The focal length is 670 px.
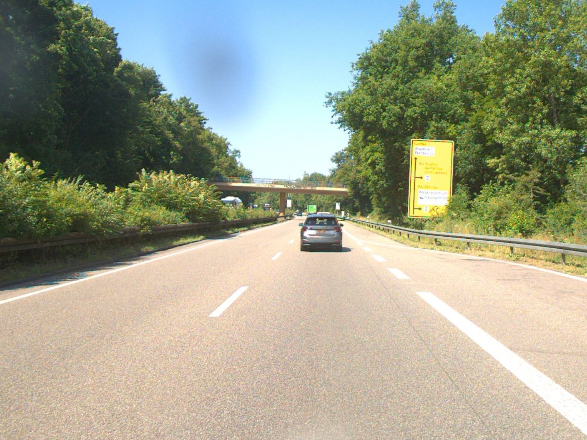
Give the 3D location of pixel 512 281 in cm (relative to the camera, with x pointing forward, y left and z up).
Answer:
(1563, -518, -138)

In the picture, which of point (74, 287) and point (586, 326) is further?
point (74, 287)

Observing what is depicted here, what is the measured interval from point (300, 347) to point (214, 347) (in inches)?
37.8

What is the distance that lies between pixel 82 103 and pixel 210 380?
71448 mm

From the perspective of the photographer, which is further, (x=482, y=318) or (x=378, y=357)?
(x=482, y=318)

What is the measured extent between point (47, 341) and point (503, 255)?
19.1 m

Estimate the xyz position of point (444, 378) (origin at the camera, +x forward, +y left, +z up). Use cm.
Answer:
(619, -140, -140)

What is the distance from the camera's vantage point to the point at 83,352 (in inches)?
294

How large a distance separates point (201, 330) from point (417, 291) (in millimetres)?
5817

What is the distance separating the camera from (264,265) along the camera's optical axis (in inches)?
770

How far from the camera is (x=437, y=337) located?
8387 millimetres

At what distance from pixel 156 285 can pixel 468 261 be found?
1142 centimetres

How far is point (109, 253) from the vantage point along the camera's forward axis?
21164mm

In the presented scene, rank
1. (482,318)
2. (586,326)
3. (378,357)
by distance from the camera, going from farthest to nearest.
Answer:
(482,318) → (586,326) → (378,357)

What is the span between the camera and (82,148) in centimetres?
7193

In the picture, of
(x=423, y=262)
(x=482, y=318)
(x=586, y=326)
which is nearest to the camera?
(x=586, y=326)

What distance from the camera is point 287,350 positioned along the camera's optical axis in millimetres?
7539

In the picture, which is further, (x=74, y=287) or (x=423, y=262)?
(x=423, y=262)

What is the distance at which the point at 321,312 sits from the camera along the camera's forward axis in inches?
411

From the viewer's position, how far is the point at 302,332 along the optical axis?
8.53m

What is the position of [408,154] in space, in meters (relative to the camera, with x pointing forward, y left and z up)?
(49.67, -8.57, 4.66)

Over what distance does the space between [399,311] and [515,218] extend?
19163 mm

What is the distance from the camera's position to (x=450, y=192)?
46732 mm
